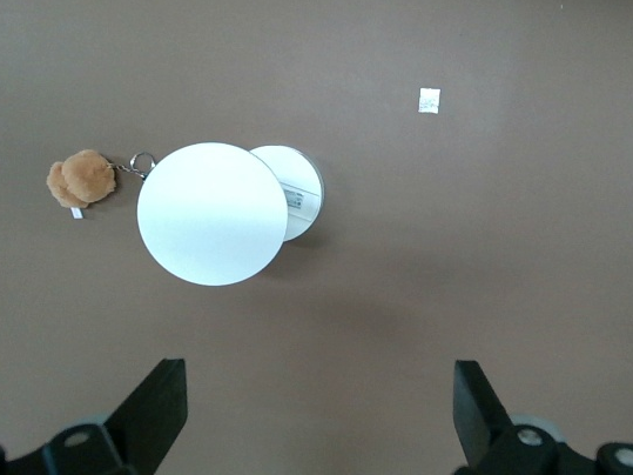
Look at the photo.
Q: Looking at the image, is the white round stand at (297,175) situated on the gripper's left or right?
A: Left
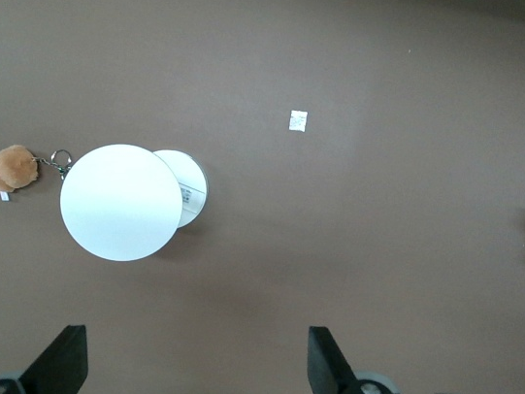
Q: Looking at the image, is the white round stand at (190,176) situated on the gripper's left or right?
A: Left
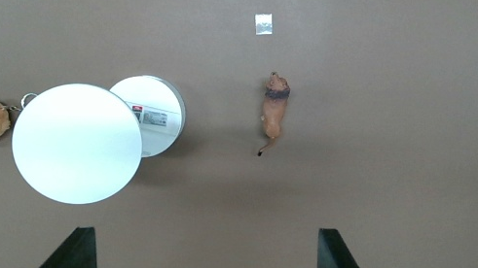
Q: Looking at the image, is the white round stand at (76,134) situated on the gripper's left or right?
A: Left
